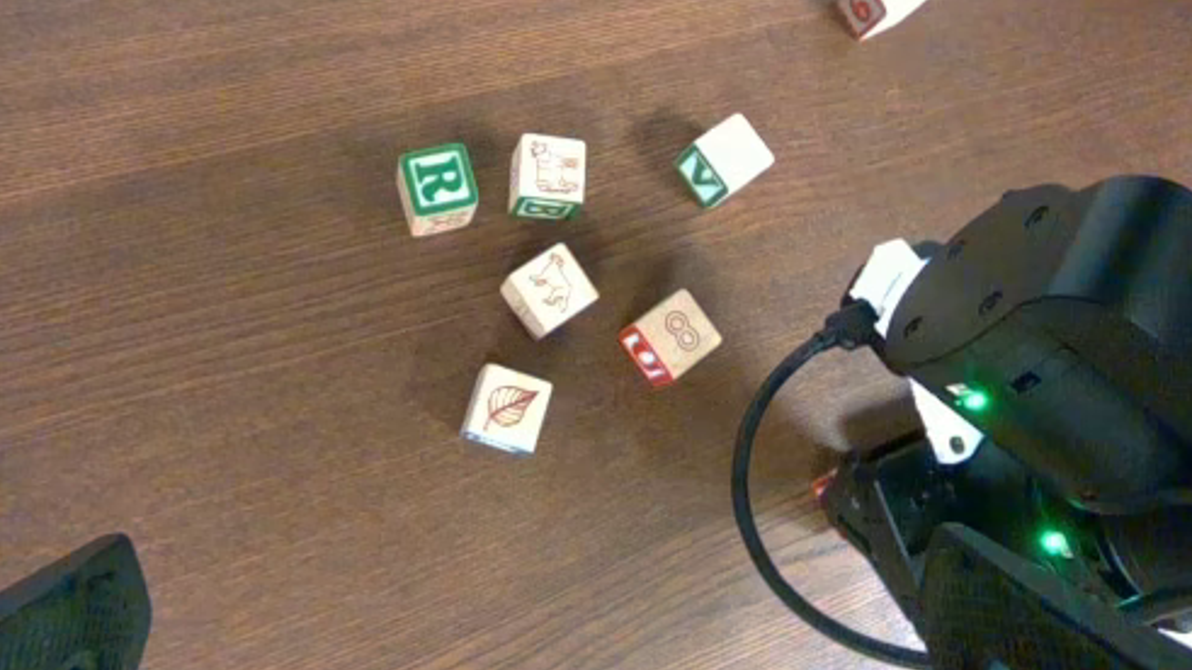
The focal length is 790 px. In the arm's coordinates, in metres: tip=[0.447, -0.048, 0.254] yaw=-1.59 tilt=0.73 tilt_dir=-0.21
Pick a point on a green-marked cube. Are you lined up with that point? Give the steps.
Green-marked cube: at (435, 185)
Going straight down, the gripper lands at: (430, 518)
Gap right in the image ≈ -0.006 m
Gap up in the image ≈ 0.142 m
Image right, in the arm's axes = (cos(yaw), sin(yaw)) = (cos(-1.59), sin(-1.59)) = (-0.019, -1.000)
Image up, in the arm's axes = (-sin(yaw), cos(yaw)) = (1.000, -0.019)
Move = gap right × image right + gap up × image up = -0.006 × (-0.019, -1.000) + 0.142 × (1.000, -0.019) = (0.142, 0.003) m
Goal = tip + move = (0.447, -0.048) + (0.142, 0.003) = (0.589, -0.045) m
Length of the move = √(0.142² + 0.003²) = 0.142 m
Lined up (within 0.02 m)? 0.142 ≥ 0.02, so no
